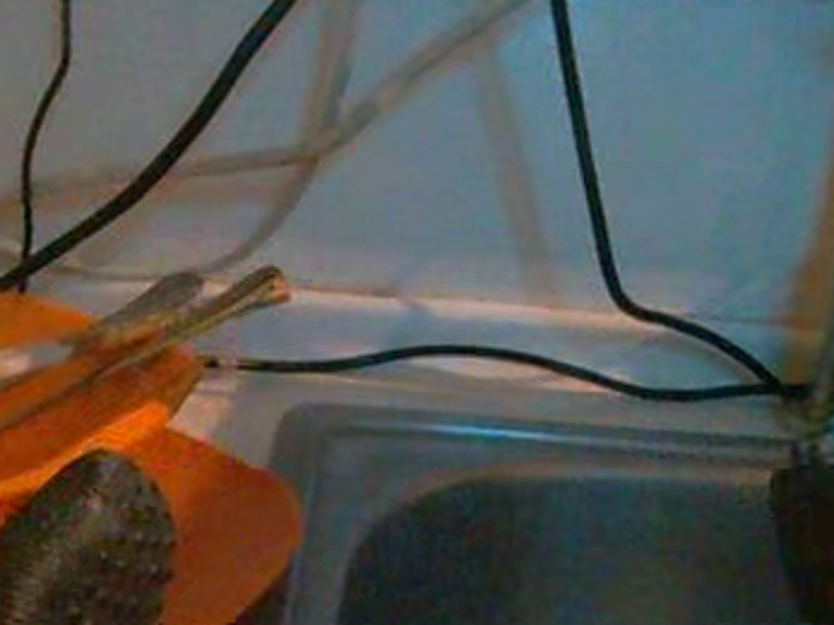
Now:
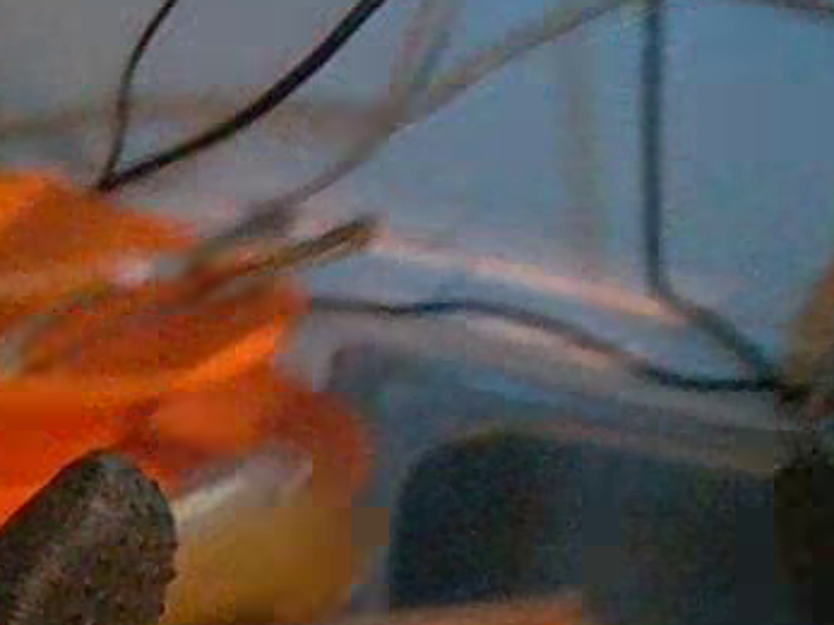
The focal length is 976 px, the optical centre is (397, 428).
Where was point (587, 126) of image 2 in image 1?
[519, 140]
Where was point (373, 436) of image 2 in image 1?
[322, 502]
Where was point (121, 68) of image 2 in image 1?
[20, 151]
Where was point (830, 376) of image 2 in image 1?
[830, 366]
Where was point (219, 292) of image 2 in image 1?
[122, 364]
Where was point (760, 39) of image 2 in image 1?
[687, 20]
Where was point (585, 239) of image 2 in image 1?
[538, 260]
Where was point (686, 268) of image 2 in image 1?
[647, 276]
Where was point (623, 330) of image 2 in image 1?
[593, 352]
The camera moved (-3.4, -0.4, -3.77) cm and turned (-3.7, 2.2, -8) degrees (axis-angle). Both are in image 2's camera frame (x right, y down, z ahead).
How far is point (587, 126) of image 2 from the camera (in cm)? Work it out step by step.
Same point in image 1: (519, 140)
Lens distortion: small
Without the rotation = (519, 140) rotated by (3.7, -2.2, 8) degrees = (527, 90)
Shift in x = 527 - 587 = -60 px
Pixels from centre = 527 - 397 = 130 px
Depth = (focal length · move right - pixels from centre · move ahead) / shift = (976 · (-3.4) - 130 · (-3.77)) / (-60) = (-3318.4 - (-490.1)) / (-60) = -2828.3 / (-60) = 47.1 cm
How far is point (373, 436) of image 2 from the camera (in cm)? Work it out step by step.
Same point in image 1: (322, 502)
Lens distortion: small
Without the rotation = (322, 502) rotated by (3.7, -2.2, 8) degrees = (279, 425)
Shift in x = 279 - 373 = -94 px
Pixels from centre = 279 - 397 = -118 px
Depth = (focal length · move right - pixels from centre · move ahead) / shift = (976 · (-3.4) - (-118) · (-3.77)) / (-94) = (-3318.4 - 444.86) / (-94) = -3763.26 / (-94) = 40.0 cm
